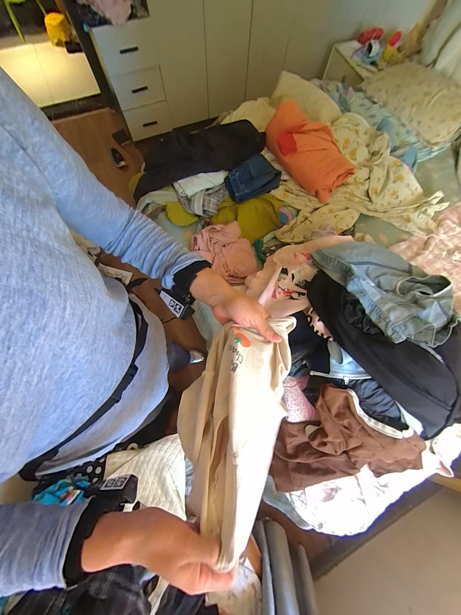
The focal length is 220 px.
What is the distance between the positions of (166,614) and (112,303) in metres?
0.927

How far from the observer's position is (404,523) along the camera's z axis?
1093 millimetres

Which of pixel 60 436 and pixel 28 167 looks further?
pixel 60 436

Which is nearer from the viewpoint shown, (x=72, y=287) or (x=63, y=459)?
(x=72, y=287)

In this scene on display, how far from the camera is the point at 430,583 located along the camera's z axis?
2.766ft

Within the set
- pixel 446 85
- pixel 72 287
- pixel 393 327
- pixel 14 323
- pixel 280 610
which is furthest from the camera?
pixel 446 85

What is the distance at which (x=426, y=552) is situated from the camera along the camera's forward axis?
0.945 meters

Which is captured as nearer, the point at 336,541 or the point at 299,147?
the point at 299,147

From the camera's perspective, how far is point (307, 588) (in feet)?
2.953

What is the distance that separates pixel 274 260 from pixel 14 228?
0.728 meters

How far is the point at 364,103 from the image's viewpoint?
1380mm

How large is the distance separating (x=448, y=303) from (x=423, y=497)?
46.91 inches

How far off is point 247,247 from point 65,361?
86.0 cm

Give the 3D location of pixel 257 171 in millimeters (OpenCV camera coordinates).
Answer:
(120, -606, 998)

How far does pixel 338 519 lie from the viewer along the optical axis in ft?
2.339

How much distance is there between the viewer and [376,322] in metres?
0.589

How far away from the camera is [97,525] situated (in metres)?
0.272

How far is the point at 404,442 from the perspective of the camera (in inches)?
22.12

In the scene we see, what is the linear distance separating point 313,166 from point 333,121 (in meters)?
0.311

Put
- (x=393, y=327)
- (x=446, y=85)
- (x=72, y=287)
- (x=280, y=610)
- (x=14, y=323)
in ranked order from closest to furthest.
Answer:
(x=14, y=323), (x=72, y=287), (x=393, y=327), (x=280, y=610), (x=446, y=85)

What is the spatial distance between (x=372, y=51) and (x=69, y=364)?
98.24 inches

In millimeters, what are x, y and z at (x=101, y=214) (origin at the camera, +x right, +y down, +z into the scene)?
(-187, -134, 326)

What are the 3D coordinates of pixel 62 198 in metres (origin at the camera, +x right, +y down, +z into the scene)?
(-0.194, -0.126, 0.259)
